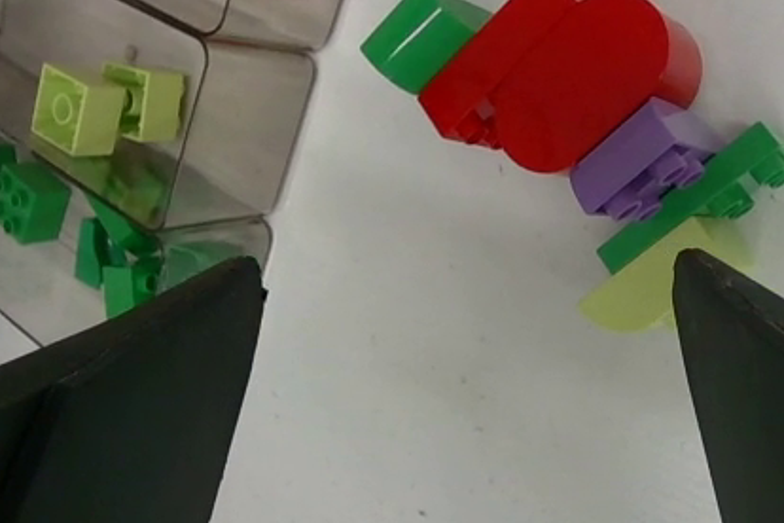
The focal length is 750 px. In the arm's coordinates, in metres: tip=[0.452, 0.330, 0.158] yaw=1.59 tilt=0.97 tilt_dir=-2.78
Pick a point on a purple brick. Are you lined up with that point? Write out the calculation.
Purple brick: at (654, 156)
Spot straight below the gripper: (608, 238)
Offset right in the image ~ 0.022 m
Offset up in the image ~ 0.024 m
Image right, in the arm's axes = (cos(yaw), sin(yaw)) = (cos(1.59), sin(1.59)) = (-0.019, 1.000)
Image up, in the arm's axes = (-sin(yaw), cos(yaw)) = (-1.000, -0.019)
Move = offset right * image right + offset up * image up = 0.022 * (-0.019, 1.000) + 0.024 * (-1.000, -0.019) = (-0.024, 0.022) m
New position = tip + move = (0.452, 0.330) + (-0.024, 0.022) = (0.428, 0.352) m
Length of the move = sqrt((-0.024)**2 + 0.022**2) = 0.033 m
Lined up (within 0.02 m)? 0.033 >= 0.02, so no
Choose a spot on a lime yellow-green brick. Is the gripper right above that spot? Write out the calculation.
Lime yellow-green brick: at (78, 105)
Spot straight below the gripper: (608, 238)
Offset right in the image ~ -0.226 m
Offset up in the image ~ 0.053 m
Image right, in the arm's axes = (cos(yaw), sin(yaw)) = (cos(1.59), sin(1.59)) = (-0.019, 1.000)
Image up, in the arm's axes = (-sin(yaw), cos(yaw)) = (-1.000, -0.019)
Move = offset right * image right + offset up * image up = -0.226 * (-0.019, 1.000) + 0.053 * (-1.000, -0.019) = (-0.049, -0.227) m
New position = tip + move = (0.452, 0.330) + (-0.049, -0.227) = (0.403, 0.103) m
Length of the move = sqrt((-0.049)**2 + (-0.227)**2) = 0.232 m
Lined up (within 0.02 m)? 0.232 >= 0.02, so no
